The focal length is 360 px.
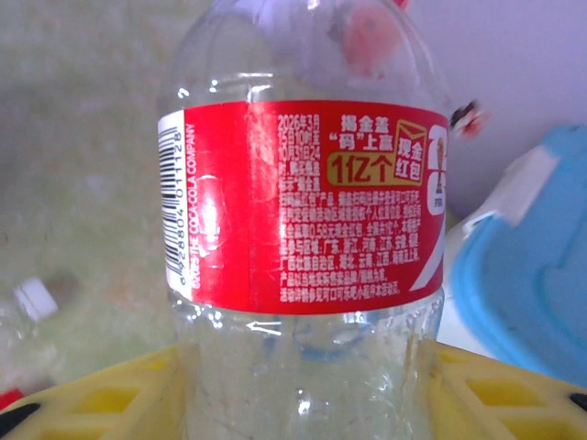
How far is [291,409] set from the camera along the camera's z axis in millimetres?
61

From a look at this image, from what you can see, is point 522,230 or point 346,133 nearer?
point 346,133

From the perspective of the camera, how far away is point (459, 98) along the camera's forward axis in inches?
15.67

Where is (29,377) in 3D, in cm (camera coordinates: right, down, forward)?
(-21.1, 12.4, 27.9)

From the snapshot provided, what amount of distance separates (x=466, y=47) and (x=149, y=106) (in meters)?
0.352

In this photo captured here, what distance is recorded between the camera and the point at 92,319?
308mm

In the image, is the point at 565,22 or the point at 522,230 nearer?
the point at 522,230

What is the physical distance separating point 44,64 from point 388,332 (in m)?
0.493

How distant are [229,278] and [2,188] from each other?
0.387m

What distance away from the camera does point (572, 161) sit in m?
0.286

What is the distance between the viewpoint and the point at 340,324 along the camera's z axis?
56 millimetres

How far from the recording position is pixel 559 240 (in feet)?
0.810

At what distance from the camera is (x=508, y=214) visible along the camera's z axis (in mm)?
242

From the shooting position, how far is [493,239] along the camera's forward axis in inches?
9.03

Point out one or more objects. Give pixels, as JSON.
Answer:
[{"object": "clear bottle", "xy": [303, 211]}]

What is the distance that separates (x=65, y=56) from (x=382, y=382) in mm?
499

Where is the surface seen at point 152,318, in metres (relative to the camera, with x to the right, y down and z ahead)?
(-0.130, 0.089, 0.322)

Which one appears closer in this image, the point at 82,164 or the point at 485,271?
the point at 485,271
